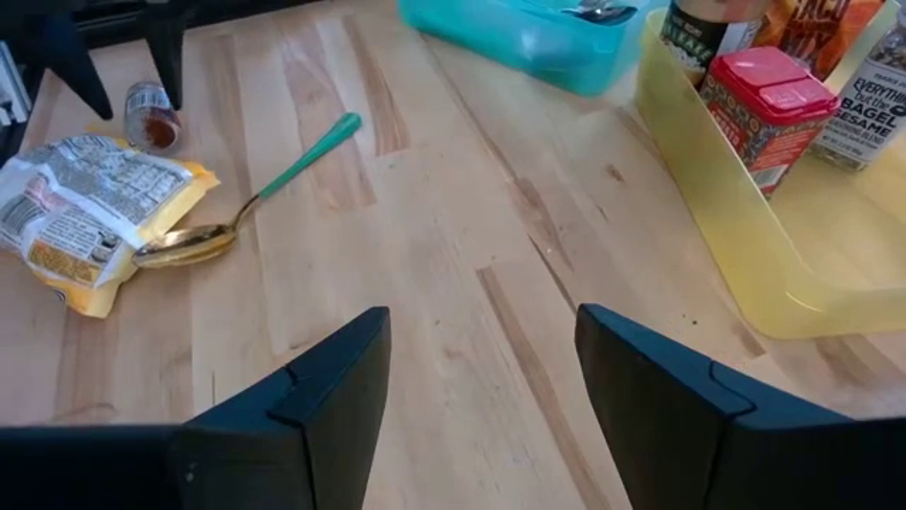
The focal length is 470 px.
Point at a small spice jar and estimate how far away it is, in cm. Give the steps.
Pixel: (152, 121)
Edges: (125, 117), (177, 117)
Apparent size = 177 - 125 = 52 px
Real size ≈ 4.1 cm
Depth = focal length · real size / apparent size = 470 · 4.1 / 52 = 37.1 cm
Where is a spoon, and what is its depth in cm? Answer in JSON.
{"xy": [193, 245], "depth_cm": 30.0}
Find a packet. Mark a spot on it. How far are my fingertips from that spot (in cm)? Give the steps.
Where the fingertips would meet: pixel (498, 331), depth ≈ 10.9 cm
Packet: pixel (95, 196), depth ≈ 29.7 cm
Forward = object depth - fingertip depth = 29.7 - 10.9 = 18.8 cm
Right of the fingertips ≈ -24.2 cm
Down from the fingertips ≈ -5.5 cm
Distance = √(forward² + right² + down²) = √(18.8² + (-24.2)² + (-5.5)²) = 31.1 cm
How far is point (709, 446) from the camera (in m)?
0.066
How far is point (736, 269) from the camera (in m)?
0.274
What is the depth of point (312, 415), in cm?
6.1
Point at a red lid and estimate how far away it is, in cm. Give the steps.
Pixel: (775, 87)
Edges: (733, 52), (812, 118)
Apparent size = √((812 - 733)² + (118 - 52)²) = 103 px
Real size ≈ 6.3 cm
Depth = focal length · real size / apparent size = 470 · 6.3 / 103 = 28.7 cm
